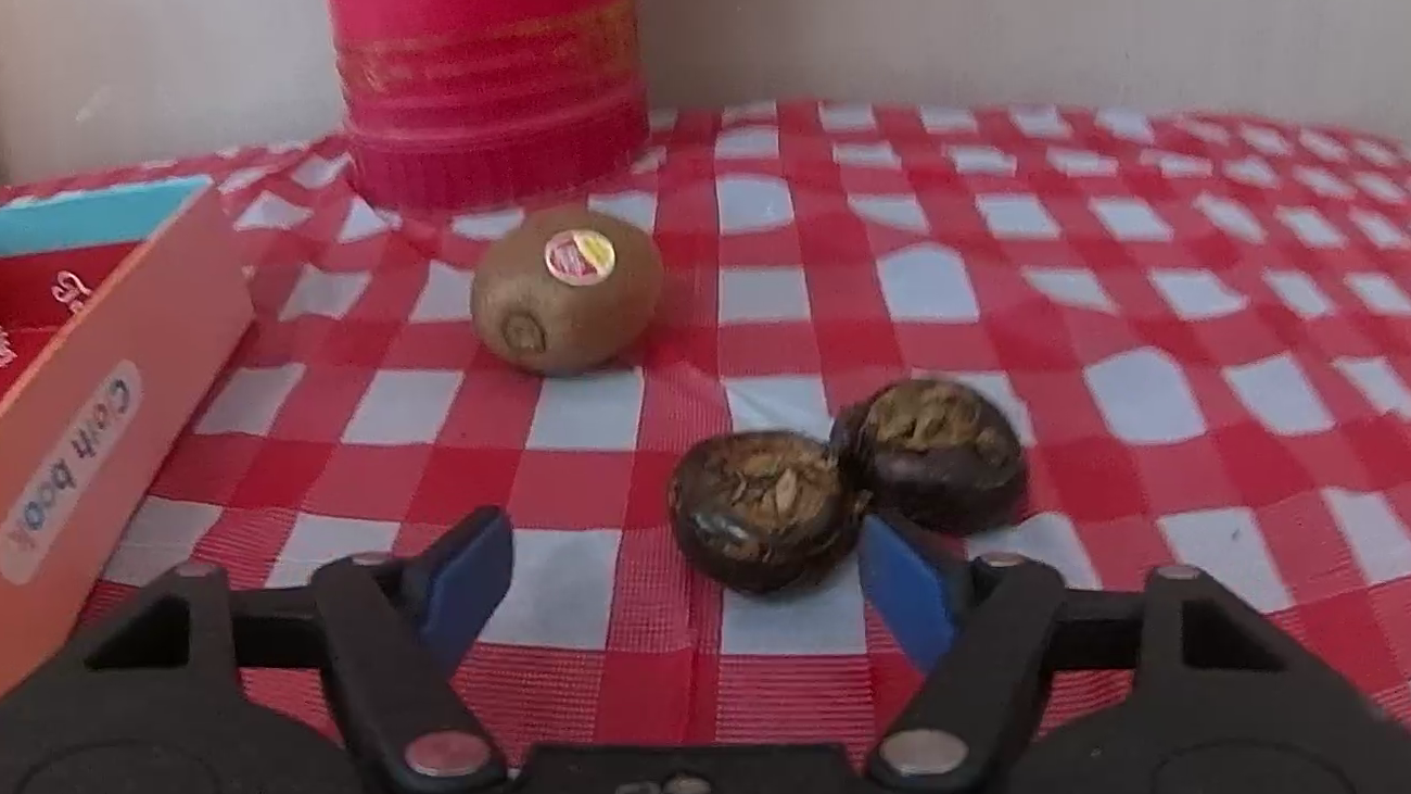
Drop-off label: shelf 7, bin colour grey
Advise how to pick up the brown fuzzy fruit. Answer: Grip it gently around its sides so that it doesn't get bruised or roll away.
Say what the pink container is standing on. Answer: The checked tablecloth.
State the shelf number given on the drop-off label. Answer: Shelf 7.
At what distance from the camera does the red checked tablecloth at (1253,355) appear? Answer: 8.8 in
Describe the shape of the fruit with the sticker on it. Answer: It is a rounded oval, a bit like an egg.
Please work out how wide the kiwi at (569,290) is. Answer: 2.1 in
